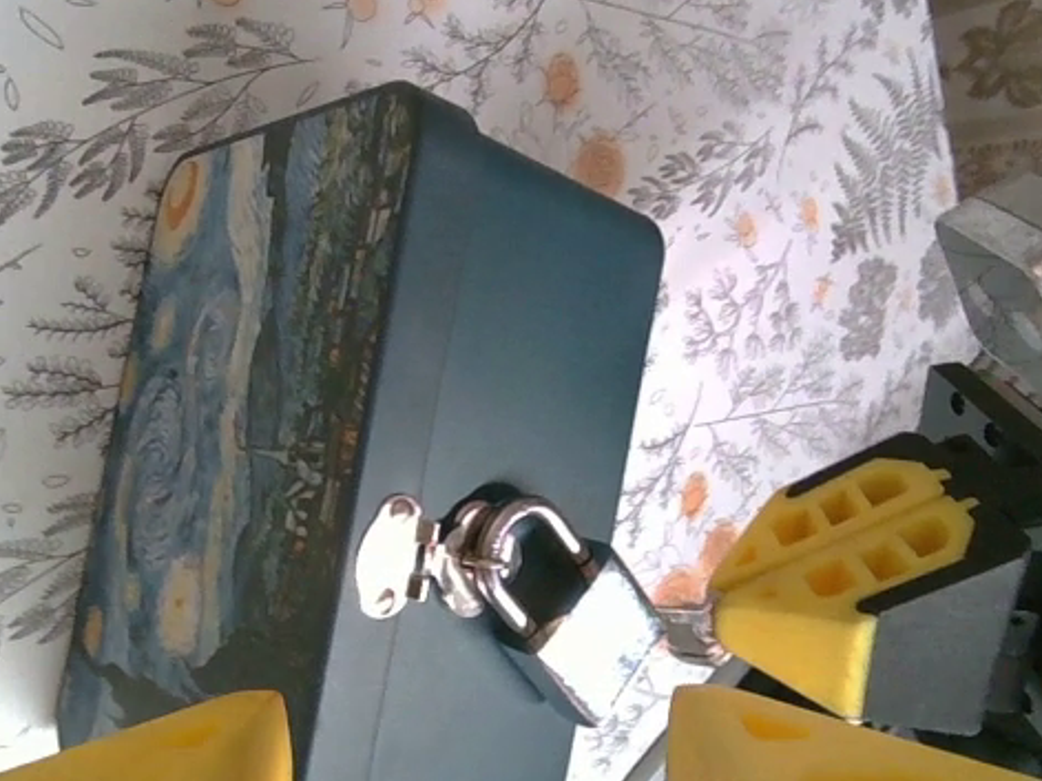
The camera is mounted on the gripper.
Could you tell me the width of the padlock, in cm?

3.0 cm

